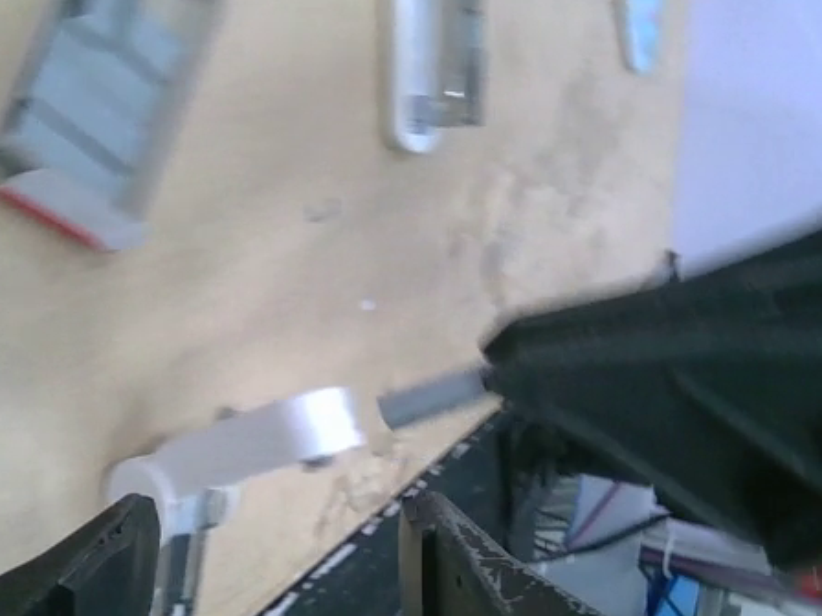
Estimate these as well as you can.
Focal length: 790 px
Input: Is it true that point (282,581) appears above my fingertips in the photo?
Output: No.
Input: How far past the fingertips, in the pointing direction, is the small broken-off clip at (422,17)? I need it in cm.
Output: ~21.9 centimeters.
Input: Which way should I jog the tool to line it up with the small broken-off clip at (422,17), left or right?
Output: Right.
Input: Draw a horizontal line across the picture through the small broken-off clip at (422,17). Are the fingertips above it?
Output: No.
